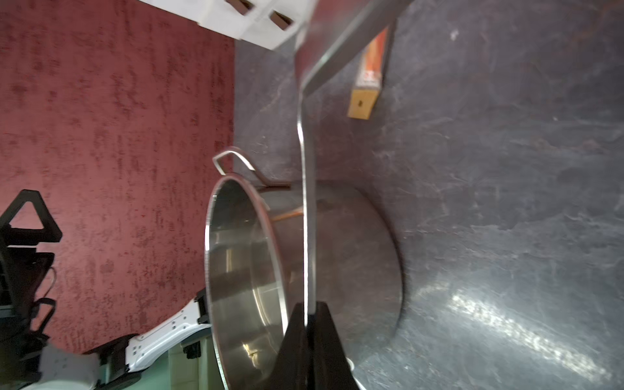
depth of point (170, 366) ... 51 cm
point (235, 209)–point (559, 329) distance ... 36 cm
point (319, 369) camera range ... 6 cm
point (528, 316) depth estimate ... 18 cm
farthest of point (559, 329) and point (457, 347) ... point (457, 347)
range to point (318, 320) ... 8 cm
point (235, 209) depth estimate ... 35 cm
